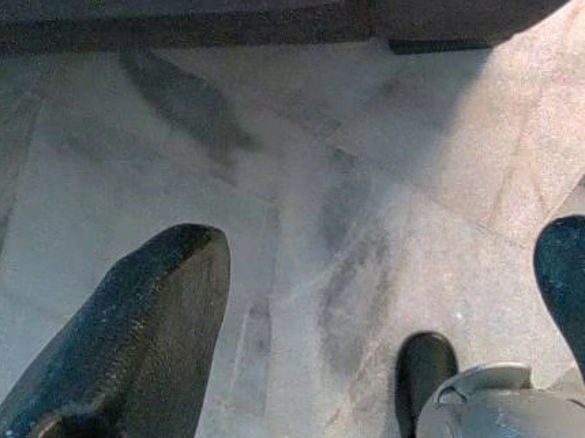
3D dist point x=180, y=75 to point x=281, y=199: 20 centimeters
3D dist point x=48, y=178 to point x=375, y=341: 46 centimeters
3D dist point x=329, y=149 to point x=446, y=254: 19 centimeters
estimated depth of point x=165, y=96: 71 centimeters
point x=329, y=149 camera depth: 66 centimeters
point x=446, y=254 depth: 63 centimeters
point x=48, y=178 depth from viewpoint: 74 centimeters
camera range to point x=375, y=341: 63 centimeters
